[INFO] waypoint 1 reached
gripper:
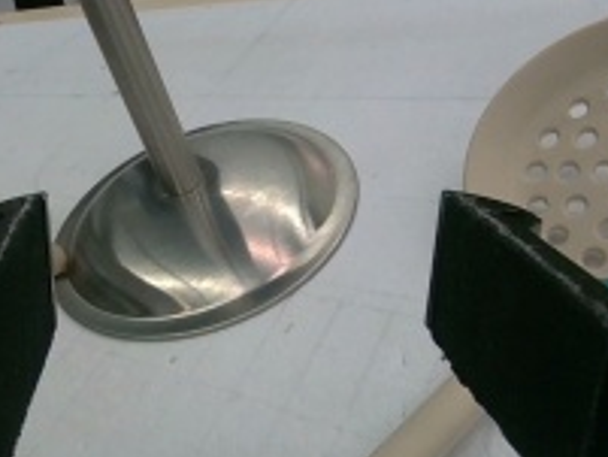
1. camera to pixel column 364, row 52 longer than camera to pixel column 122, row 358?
yes
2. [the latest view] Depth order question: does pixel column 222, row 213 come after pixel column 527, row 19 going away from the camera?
no
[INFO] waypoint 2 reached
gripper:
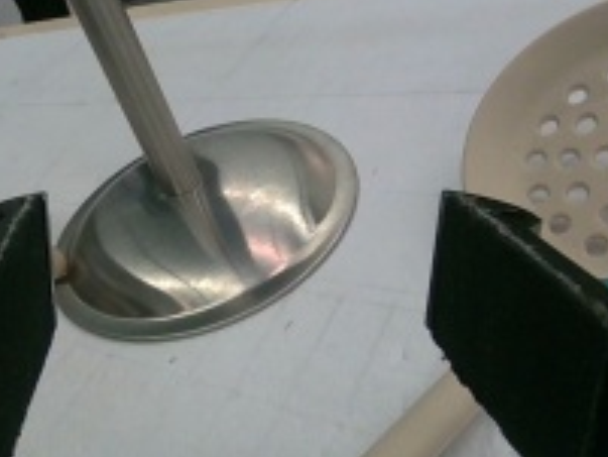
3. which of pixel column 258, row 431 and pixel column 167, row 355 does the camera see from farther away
pixel column 167, row 355
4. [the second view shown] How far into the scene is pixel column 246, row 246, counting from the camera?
approximately 26.3 centimeters
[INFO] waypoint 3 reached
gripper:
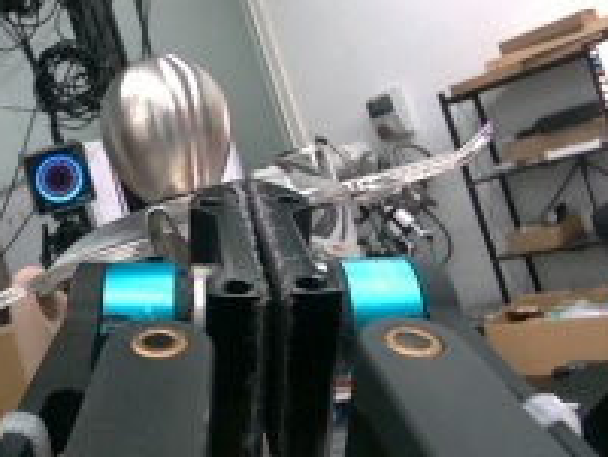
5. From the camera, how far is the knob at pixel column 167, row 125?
approximately 15.2 centimeters
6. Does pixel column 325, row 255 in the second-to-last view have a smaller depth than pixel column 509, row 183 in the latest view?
yes
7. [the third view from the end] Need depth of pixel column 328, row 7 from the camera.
approximately 43.8 centimeters
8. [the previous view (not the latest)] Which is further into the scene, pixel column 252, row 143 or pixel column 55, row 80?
pixel column 55, row 80
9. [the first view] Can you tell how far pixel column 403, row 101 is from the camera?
approximately 33.3 centimeters
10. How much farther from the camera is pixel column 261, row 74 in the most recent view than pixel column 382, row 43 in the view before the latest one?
345.1 centimeters
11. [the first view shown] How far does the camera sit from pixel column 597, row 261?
approximately 21.8 centimeters
